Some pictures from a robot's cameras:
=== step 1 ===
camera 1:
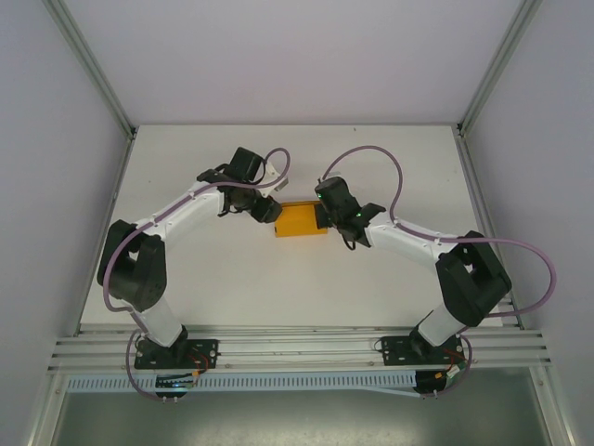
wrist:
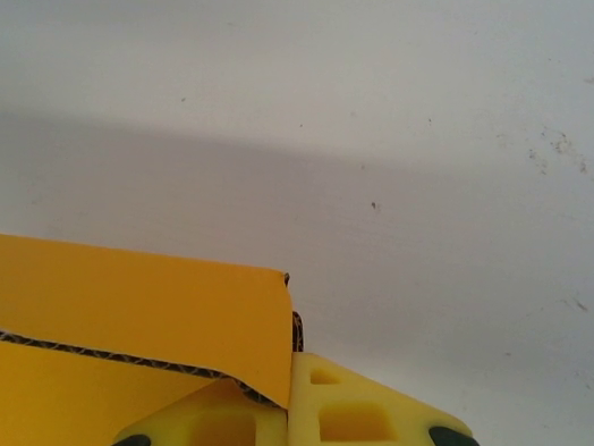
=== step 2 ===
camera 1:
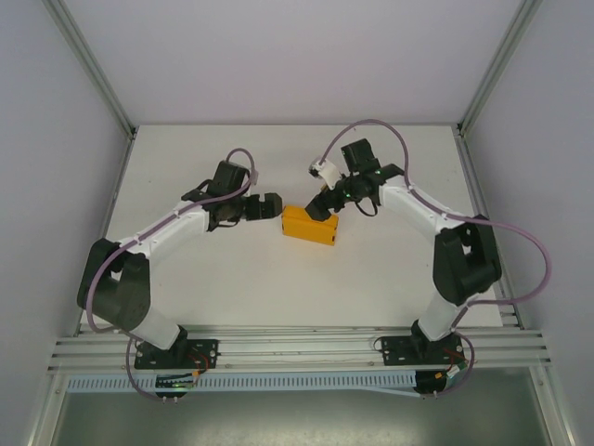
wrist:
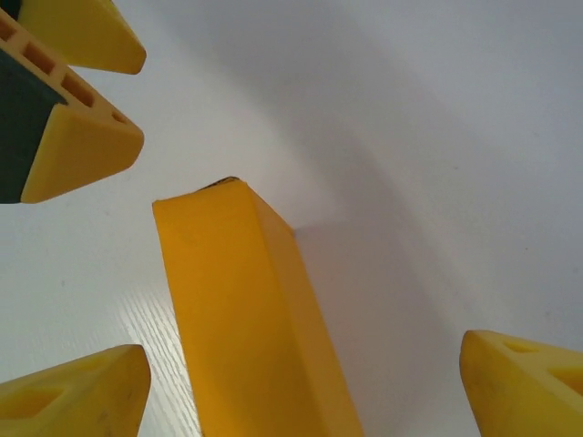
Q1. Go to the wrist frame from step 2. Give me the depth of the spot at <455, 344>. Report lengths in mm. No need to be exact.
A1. 207 millimetres

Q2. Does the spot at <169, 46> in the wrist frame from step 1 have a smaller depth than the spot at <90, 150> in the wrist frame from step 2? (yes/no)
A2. no

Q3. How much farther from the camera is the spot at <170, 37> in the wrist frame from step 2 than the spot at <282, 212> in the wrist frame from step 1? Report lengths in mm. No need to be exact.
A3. 117 millimetres

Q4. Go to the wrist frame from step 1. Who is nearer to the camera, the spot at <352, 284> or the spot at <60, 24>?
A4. the spot at <352, 284>

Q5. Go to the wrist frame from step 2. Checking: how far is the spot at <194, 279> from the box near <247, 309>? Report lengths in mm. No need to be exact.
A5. 24 millimetres

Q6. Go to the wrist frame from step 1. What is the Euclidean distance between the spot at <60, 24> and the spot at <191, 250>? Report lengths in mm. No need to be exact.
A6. 159 millimetres

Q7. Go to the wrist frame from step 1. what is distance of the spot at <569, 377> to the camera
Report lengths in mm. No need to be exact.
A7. 195 millimetres

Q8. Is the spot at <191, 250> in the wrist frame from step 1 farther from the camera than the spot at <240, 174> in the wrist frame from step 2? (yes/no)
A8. no

